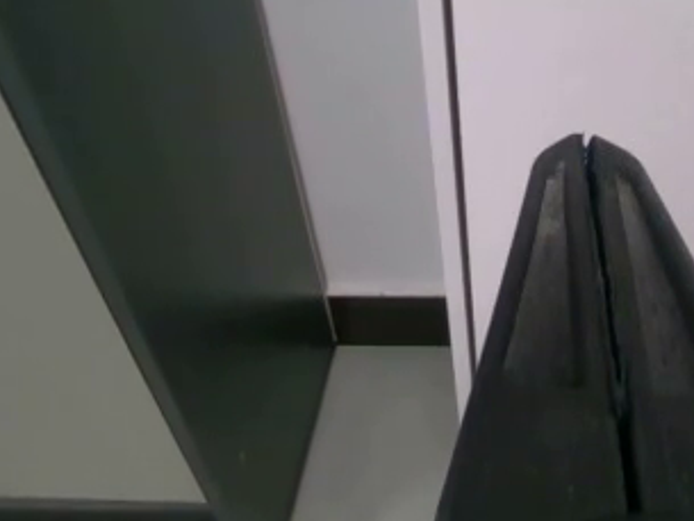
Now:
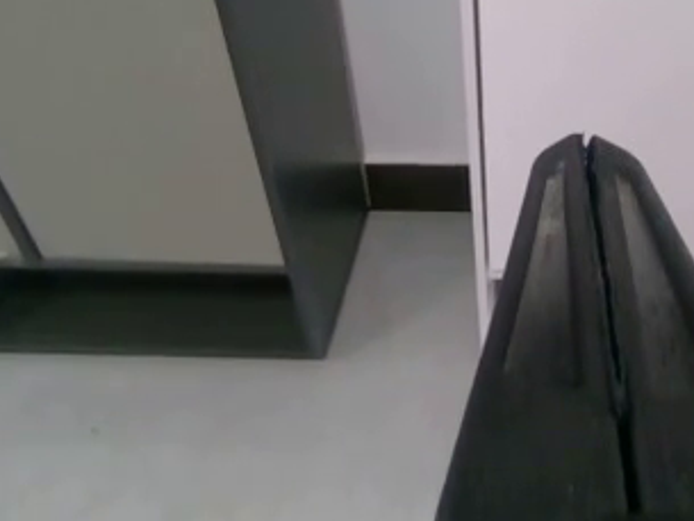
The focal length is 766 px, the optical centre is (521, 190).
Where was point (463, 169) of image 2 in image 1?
[441, 299]
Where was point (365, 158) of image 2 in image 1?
[327, 288]
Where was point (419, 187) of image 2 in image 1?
[396, 322]
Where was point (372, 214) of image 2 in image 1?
[340, 350]
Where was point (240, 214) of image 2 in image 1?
[131, 450]
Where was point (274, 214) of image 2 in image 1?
[179, 450]
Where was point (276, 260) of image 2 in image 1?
[189, 495]
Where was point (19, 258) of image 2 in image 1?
out of view
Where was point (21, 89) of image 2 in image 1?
out of view
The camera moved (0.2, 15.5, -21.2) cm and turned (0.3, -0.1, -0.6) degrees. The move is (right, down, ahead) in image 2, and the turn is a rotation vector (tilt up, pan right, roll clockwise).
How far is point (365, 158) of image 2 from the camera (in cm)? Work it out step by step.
Same point in image 1: (327, 288)
Lens distortion: small
With the camera's turn undone = (327, 288) rotated by (-0.3, 0.1, 0.6) degrees = (327, 290)
Parallax in y = 290 - 158 = 132 px
Pixels from centre = 290 - 190 = 100 px
Depth = (focal length * move down - pixels from centre * move ahead) / parallax = (766 * 15.5 - 100 * (-21.2)) / 132 = (11873 - (-2120)) / 132 = 13993 / 132 = 106.0 cm
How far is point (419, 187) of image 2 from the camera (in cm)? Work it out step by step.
Same point in image 1: (396, 322)
Lens distortion: small
With the camera's turn undone = (396, 322) rotated by (-0.3, 0.1, 0.6) degrees = (396, 325)
Parallax in y = 325 - 187 = 138 px
Pixels from centre = 325 - 190 = 135 px
Depth = (focal length * move down - pixels from centre * move ahead) / parallax = (766 * 15.5 - 135 * (-21.2)) / 138 = (11873 - (-2862)) / 138 = 14735 / 138 = 106.8 cm
